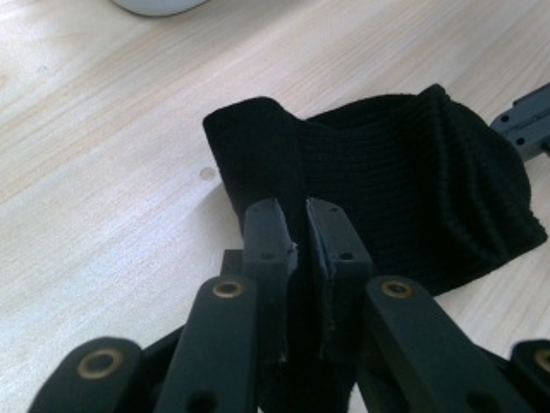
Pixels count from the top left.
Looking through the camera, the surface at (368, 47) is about 8.0 inches away.
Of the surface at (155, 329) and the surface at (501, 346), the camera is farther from the surface at (501, 346).
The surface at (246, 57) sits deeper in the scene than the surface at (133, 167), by 1.3 inches.
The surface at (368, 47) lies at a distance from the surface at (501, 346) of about 6.2 inches.
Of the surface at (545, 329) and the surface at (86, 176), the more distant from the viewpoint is the surface at (545, 329).
